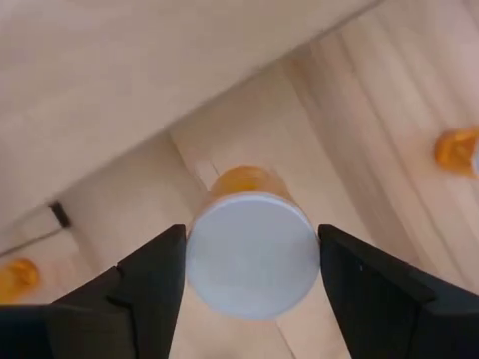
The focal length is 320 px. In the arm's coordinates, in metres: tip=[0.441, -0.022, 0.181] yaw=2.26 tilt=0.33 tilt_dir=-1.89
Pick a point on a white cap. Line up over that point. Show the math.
White cap: at (251, 256)
Going straight down, the gripper lands at: (256, 237)
Error right in the picture ≈ -0.002 m
Error up in the picture ≈ -0.007 m
Picture right, in the arm's axes = (cos(yaw), sin(yaw)) = (cos(2.26), sin(2.26)) = (-0.636, 0.772)
Picture up, in the arm's axes = (-sin(yaw), cos(yaw)) = (-0.772, -0.636)
Move = error right * picture right + error up * picture up = -0.002 * (-0.636, 0.772) + (-0.007) * (-0.772, -0.636) = (0.007, 0.003) m
New position = tip + move = (0.441, -0.022) + (0.007, 0.003) = (0.448, -0.019) m
Length of the move = sqrt(0.007^2 + 0.003^2) = 0.008 m
Lined up already (within 0.02 m)? 0.008 < 0.02, so yes
